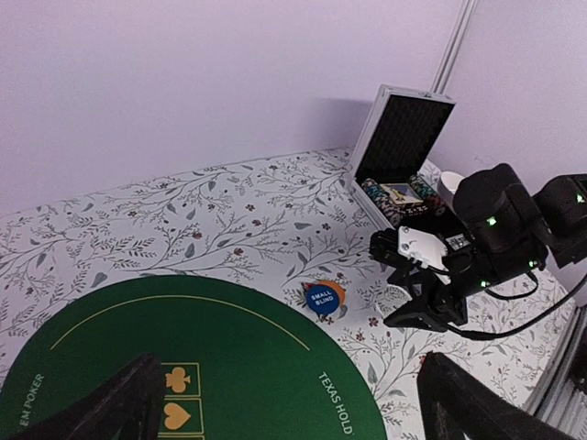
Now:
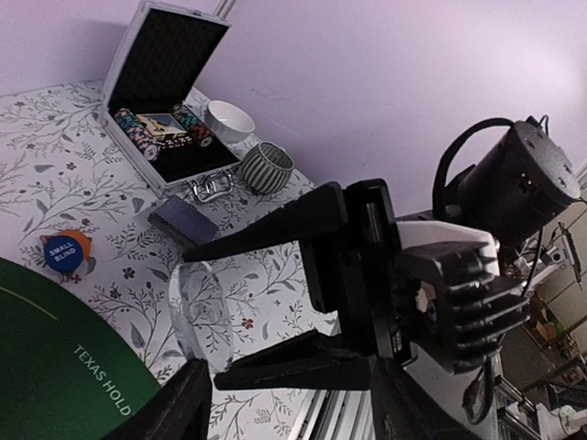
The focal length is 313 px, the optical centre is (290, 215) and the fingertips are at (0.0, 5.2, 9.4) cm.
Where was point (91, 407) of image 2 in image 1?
[321, 423]
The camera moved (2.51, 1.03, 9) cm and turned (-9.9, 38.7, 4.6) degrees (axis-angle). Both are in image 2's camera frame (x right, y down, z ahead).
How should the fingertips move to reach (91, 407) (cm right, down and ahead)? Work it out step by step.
Match in image 1: (321, 423)
Lens distortion: too large to triangulate
Depth by eye ≈ 21.5 cm
Right of the camera ≈ -18.8 cm
Down from the camera ≈ 18.1 cm
From the fingertips = (right, down, depth) − fingertips = (-18.8, 18.1, 21.5) − (0.0, 5.2, 9.4) = (-18.8, 12.9, 12.1) cm
Between the fingers? no
